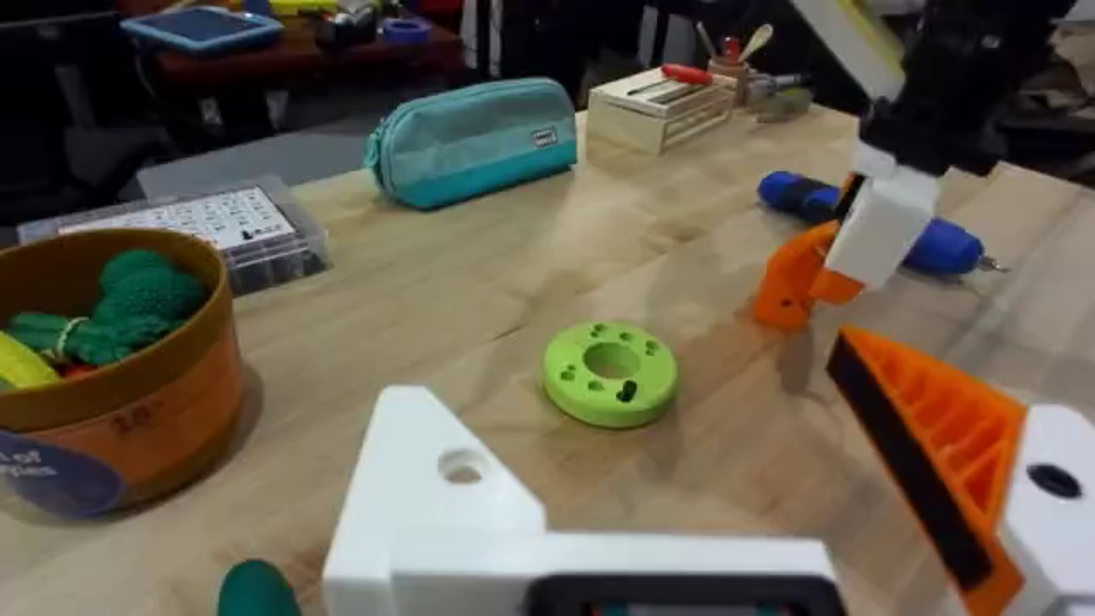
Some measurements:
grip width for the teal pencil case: 0.10 m
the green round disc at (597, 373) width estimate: 0.09 m
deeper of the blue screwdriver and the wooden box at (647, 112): the wooden box
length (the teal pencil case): 0.22 m
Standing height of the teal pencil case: 0.10 m
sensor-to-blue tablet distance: 1.23 m
